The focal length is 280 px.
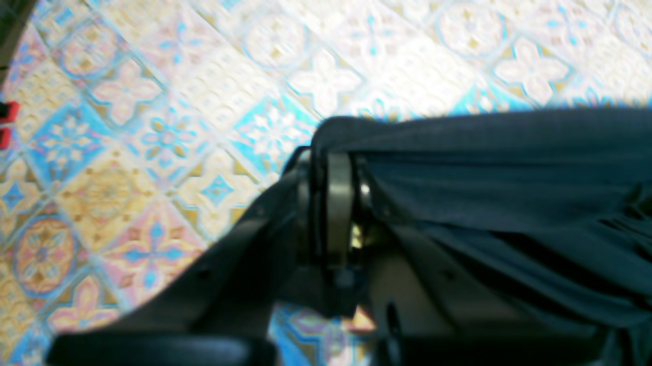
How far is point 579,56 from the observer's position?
1.078 ft

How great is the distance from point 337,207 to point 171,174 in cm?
27.6

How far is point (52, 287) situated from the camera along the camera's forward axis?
27.9cm

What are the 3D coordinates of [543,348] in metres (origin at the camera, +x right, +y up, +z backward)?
(0.032, -0.025, -0.041)

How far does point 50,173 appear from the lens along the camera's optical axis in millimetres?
310

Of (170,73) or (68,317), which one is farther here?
(170,73)

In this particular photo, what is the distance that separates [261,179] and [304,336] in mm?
163

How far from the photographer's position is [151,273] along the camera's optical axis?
10.97 inches

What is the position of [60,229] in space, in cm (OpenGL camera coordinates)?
(-29.3, -4.8, -29.5)

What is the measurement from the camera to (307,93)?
32.8 centimetres

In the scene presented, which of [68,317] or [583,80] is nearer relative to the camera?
[68,317]

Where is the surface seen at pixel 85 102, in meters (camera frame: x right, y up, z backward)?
(-0.298, 0.101, -0.331)

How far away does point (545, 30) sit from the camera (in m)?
0.34

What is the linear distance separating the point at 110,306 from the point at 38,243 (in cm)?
11.3

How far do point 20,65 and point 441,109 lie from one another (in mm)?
529

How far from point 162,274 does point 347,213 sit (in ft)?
0.86

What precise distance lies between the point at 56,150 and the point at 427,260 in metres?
0.43

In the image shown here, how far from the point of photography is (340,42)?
1.131 ft

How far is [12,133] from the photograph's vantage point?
12.72 inches

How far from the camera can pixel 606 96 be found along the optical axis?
31.3 centimetres
